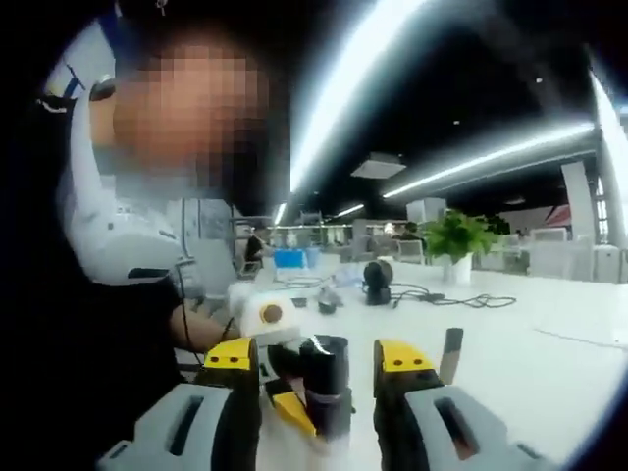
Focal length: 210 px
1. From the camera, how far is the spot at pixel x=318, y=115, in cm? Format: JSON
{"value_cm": 247.4}
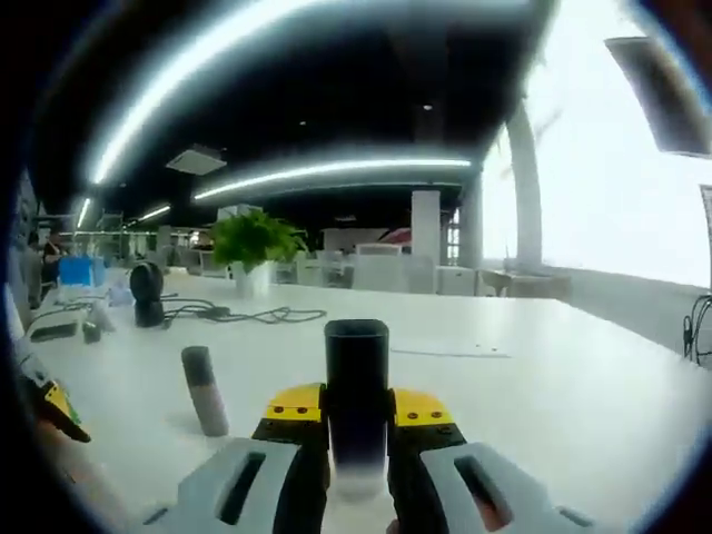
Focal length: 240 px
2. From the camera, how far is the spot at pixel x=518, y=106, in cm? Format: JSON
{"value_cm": 165.2}
